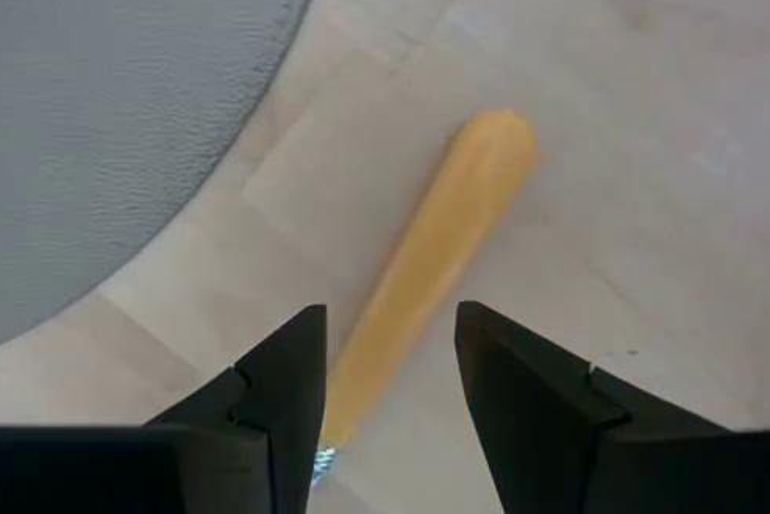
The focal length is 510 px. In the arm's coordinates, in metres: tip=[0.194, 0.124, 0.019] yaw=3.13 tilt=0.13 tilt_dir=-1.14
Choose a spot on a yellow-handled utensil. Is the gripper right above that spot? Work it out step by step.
Yellow-handled utensil: pixel (430, 264)
Where the gripper would land: (386, 292)
Gap right in the image ≈ 0.010 m
Gap up in the image ≈ 0.007 m
Image right, in the arm's axes = (cos(yaw), sin(yaw)) = (cos(3.13), sin(3.13)) = (-1.000, 0.012)
Image up, in the arm's axes = (-sin(yaw), cos(yaw)) = (-0.012, -1.000)
Move = gap right * image right + gap up * image up = 0.010 * (-1.000, 0.012) + 0.007 * (-0.012, -1.000) = (-0.010, -0.007) m
New position = tip + move = (0.194, 0.124) + (-0.010, -0.007) = (0.184, 0.117) m
Distance to move = sqrt((-0.010)^2 + (-0.007)^2) = 0.012 m
Lined up (within 0.02 m)? 0.012 < 0.02, so yes
